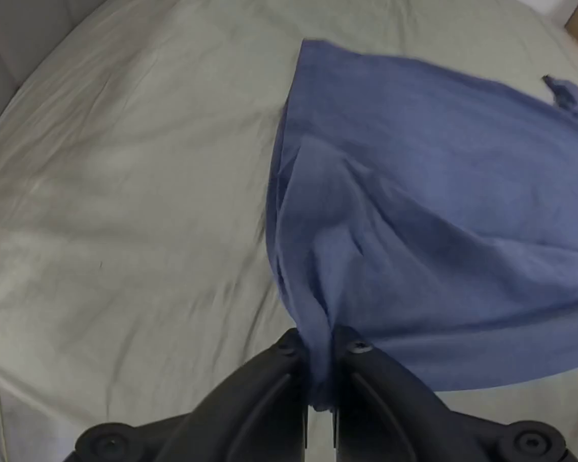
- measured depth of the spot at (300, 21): 31.5 centimeters
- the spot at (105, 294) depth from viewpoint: 17.6 centimeters
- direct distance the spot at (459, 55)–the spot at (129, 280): 47.7 centimeters
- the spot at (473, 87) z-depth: 26.3 centimeters
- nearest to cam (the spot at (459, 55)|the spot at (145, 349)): the spot at (145, 349)
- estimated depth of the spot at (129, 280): 18.1 centimeters
